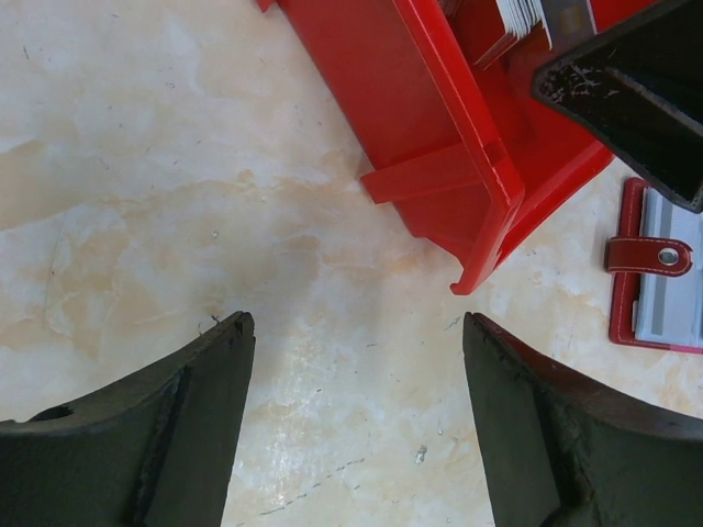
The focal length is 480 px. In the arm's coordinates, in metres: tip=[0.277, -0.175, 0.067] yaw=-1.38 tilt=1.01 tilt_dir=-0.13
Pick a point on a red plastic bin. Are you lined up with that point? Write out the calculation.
Red plastic bin: at (483, 159)
Spot straight below the gripper: (297, 317)
Offset right in the picture: about 0.030 m
Offset up in the picture: about 0.050 m
Picture right, in the arm's axes = (cos(yaw), sin(yaw)) = (cos(-1.38), sin(-1.38)) = (0.190, -0.982)
Picture up, in the arm's axes = (-sin(yaw), cos(yaw)) = (0.982, 0.190)
Move = offset right * picture right + offset up * picture up = 0.030 * (0.190, -0.982) + 0.050 * (0.982, 0.190) = (0.055, -0.020) m
New position = tip + move = (0.277, -0.175) + (0.055, -0.020) = (0.332, -0.195) m
Length of the move = sqrt(0.055^2 + (-0.020)^2) = 0.059 m
Lined up (within 0.02 m)? 0.059 >= 0.02, so no
